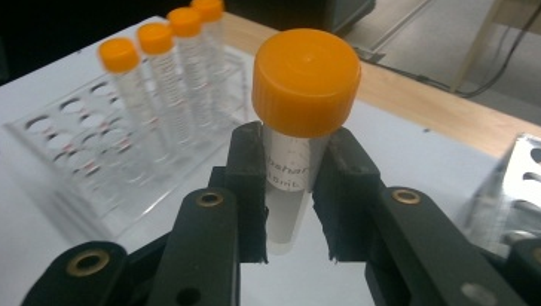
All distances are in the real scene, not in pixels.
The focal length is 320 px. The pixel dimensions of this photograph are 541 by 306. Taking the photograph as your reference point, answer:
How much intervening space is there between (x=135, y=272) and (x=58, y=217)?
0.750 feet

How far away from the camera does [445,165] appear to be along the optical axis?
0.909 ft

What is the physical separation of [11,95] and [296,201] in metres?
0.39

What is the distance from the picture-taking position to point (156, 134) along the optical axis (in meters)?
0.22

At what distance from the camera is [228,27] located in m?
0.49

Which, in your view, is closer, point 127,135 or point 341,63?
point 341,63

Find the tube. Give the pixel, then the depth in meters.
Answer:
(293, 168), 0.074 meters

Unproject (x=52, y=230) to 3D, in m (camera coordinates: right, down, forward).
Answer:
(-0.161, 0.058, 0.235)

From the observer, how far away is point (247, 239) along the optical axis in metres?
0.08

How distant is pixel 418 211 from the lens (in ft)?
0.22

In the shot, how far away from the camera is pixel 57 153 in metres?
0.19

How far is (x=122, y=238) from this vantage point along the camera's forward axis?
9.08 inches

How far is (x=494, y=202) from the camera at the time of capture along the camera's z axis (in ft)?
0.58

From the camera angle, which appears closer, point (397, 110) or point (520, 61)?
point (397, 110)

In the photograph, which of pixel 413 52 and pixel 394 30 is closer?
pixel 413 52

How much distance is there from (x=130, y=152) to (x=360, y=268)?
0.17m

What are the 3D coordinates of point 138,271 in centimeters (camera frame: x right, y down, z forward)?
(-2.5, 2.3, 6.2)

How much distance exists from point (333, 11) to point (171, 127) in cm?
140.4
